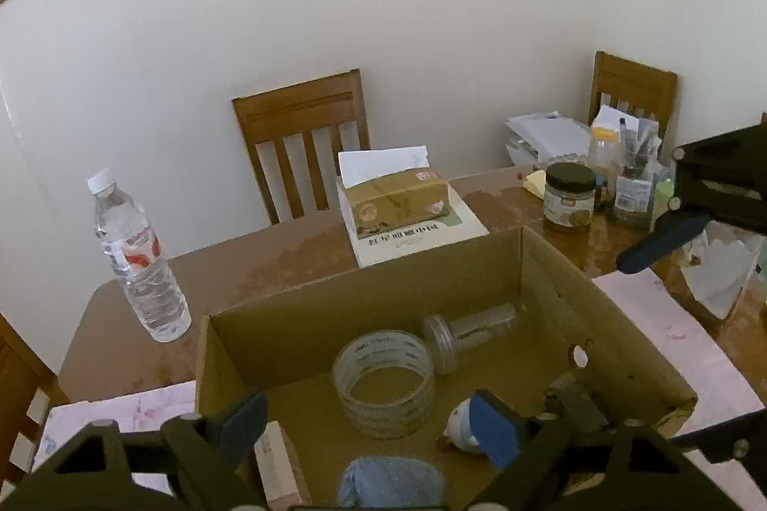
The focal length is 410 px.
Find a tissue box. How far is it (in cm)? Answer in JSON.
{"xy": [414, 196], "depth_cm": 50.4}
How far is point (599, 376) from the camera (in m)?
0.280
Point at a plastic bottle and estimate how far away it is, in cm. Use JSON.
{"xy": [124, 230], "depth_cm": 38.2}
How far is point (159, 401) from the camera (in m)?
0.379
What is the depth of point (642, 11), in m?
0.826
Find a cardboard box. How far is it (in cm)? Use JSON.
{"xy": [279, 344], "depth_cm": 34.7}
